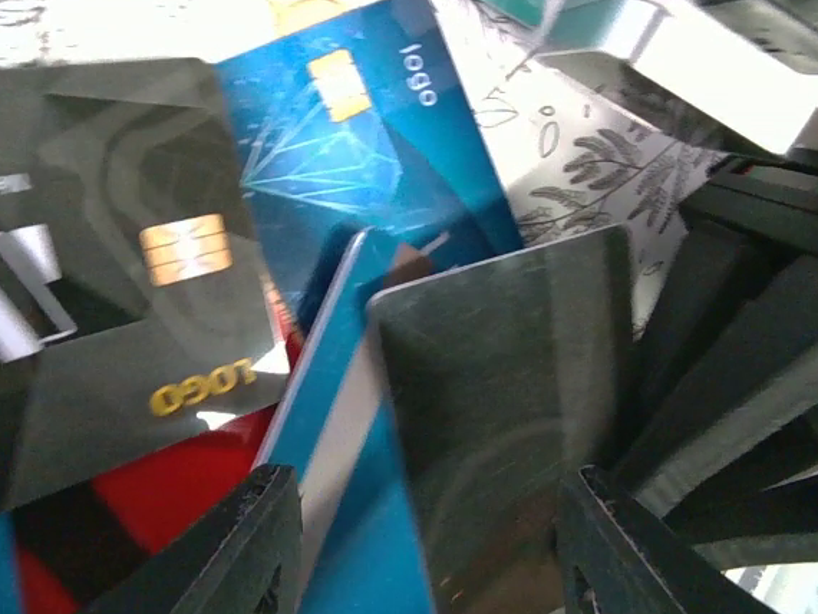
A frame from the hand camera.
For someone standing across from the camera and looking straight back at it, is the blue diamond-print card at (x=360, y=147) to the left or right of the glossy black card at (x=508, y=330)?
Right.

If the arm swaps the places of the blue diamond-print card at (x=360, y=147) and the glossy black card at (x=508, y=330), which way does the glossy black card at (x=508, y=330) travel in the image, right or left?
Left.

Reading the image from its top edge downward, does the blue diamond-print card at (x=360, y=147) come before the glossy black card at (x=508, y=330)?
Yes.

